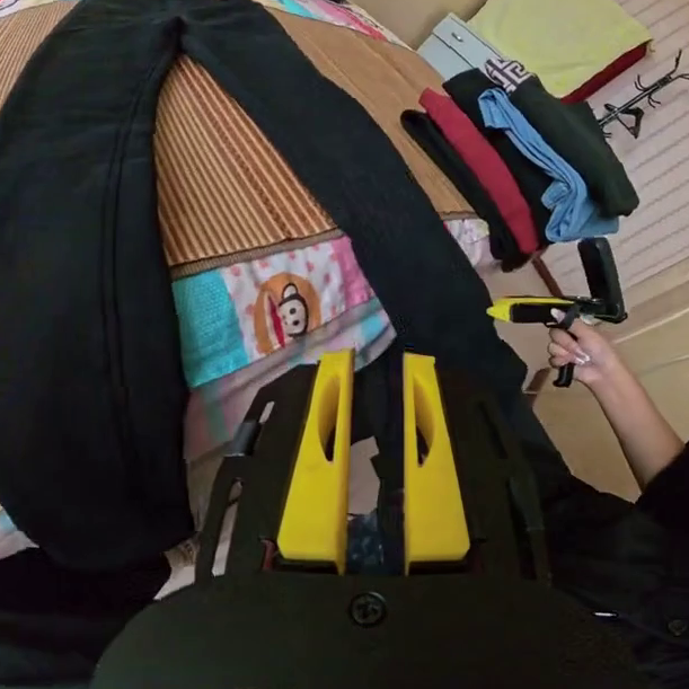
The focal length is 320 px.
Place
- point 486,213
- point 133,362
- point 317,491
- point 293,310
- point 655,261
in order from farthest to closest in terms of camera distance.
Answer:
point 655,261 → point 486,213 → point 293,310 → point 133,362 → point 317,491

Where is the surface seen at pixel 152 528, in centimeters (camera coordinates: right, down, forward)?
(-19.6, 17.6, 25.3)

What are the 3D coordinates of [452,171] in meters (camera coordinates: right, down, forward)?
(0.212, -0.356, 0.575)

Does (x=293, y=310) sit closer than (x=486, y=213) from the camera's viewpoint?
Yes

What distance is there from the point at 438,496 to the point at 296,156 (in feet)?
1.40

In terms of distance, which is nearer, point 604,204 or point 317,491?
point 317,491

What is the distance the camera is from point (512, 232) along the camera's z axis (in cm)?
59.0

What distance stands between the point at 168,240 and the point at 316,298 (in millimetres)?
166

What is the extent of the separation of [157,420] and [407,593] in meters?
0.25

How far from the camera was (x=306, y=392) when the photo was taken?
10.2cm

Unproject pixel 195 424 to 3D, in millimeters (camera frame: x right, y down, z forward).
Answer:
(-151, 77, 297)

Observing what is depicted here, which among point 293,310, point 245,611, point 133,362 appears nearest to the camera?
point 245,611

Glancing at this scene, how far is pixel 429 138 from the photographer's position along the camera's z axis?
576mm

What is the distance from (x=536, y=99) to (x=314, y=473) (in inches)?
27.15

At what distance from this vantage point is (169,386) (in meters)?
0.24

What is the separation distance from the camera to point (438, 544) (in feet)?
0.19

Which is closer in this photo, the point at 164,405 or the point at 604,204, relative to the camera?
the point at 164,405

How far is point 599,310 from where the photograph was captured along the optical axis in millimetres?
328

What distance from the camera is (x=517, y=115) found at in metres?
0.45

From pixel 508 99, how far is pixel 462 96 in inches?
3.76

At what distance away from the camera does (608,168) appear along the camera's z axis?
0.42m

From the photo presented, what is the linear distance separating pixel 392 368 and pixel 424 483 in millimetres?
461

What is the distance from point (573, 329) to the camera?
34.5 centimetres
